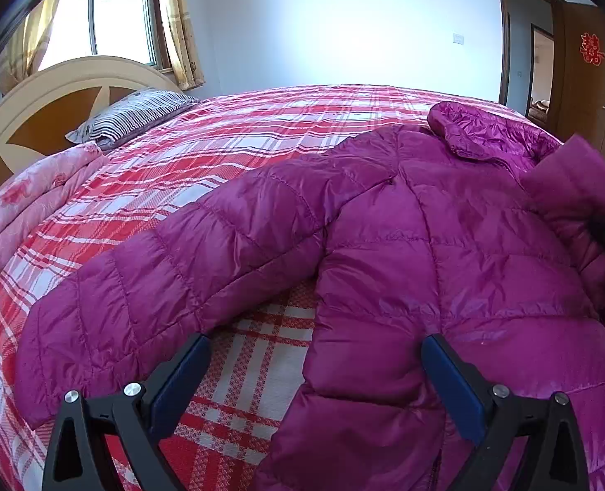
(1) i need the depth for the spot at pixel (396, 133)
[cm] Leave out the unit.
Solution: 26.1
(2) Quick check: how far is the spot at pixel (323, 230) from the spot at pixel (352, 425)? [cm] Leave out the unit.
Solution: 11.4
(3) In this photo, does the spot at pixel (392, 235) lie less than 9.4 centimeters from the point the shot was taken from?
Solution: Nope
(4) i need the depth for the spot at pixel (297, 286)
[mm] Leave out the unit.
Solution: 157
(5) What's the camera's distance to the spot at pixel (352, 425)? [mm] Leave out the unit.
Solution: 76
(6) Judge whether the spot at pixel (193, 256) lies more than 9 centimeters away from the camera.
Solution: Yep
